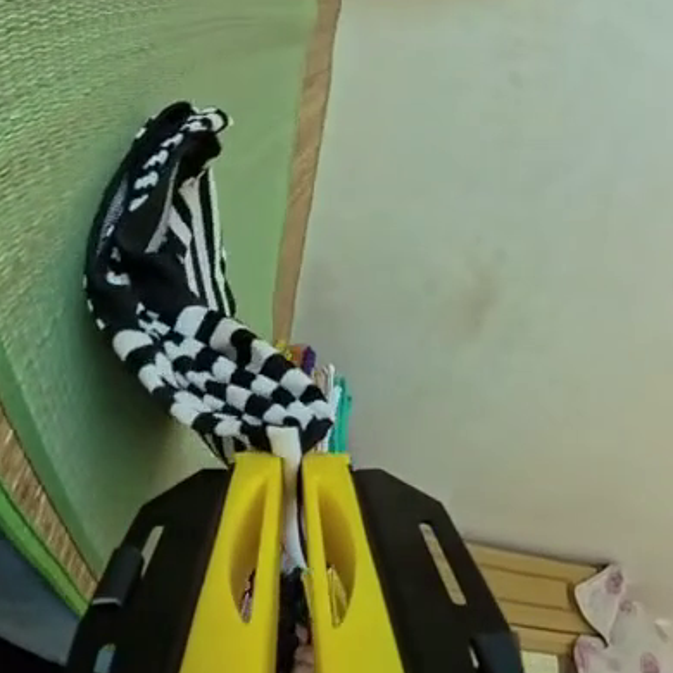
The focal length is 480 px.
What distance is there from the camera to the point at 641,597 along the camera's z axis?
91.37 inches

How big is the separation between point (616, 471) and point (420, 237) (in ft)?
4.14

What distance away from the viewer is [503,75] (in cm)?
101.2

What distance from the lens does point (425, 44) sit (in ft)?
3.29

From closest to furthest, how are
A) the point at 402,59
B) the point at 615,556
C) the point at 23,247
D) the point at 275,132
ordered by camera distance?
1. the point at 23,247
2. the point at 275,132
3. the point at 402,59
4. the point at 615,556

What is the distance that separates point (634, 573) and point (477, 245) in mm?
2130

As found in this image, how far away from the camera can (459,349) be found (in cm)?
152.0

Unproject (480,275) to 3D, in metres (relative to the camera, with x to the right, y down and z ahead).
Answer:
(0.397, -0.180, 1.347)

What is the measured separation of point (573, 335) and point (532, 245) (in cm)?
33.5

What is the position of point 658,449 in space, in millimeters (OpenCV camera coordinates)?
(1251, 355, 1628)

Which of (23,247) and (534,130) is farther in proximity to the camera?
(534,130)

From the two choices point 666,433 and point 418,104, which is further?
point 666,433

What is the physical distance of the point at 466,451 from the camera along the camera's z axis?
1.81 meters

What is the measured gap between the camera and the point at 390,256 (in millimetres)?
1360

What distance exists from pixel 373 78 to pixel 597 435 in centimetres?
138.7

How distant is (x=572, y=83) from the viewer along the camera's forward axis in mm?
986

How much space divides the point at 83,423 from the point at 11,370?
0.10 meters

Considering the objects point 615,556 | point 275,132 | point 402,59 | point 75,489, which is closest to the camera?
point 75,489

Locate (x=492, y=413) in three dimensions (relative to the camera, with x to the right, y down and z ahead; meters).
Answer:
(0.553, 0.250, 1.662)

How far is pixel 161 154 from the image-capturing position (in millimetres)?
296

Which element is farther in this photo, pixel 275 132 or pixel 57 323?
pixel 275 132

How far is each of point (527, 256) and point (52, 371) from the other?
125.4 cm

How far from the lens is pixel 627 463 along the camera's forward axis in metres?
1.70
